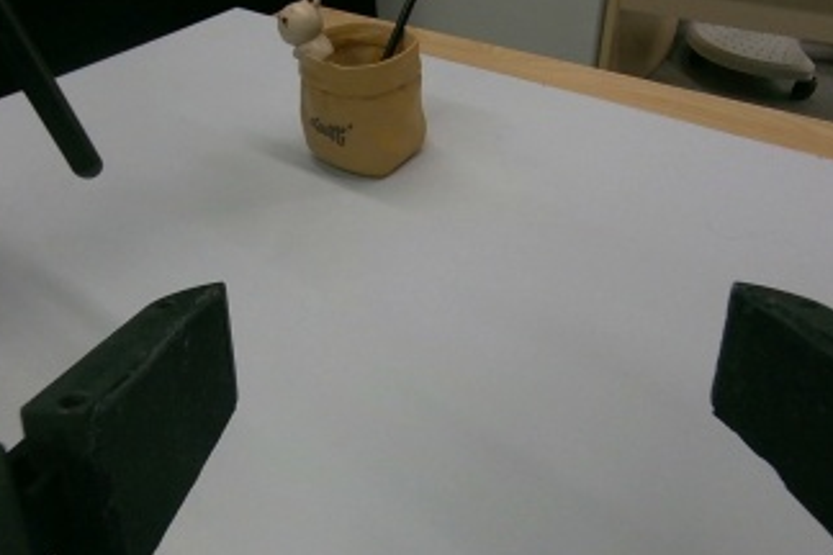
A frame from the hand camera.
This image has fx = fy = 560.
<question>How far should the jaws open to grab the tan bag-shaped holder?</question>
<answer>My estimate is 7.5 cm.</answer>
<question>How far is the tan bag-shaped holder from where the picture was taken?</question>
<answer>Roughly 33.8 cm.</answer>
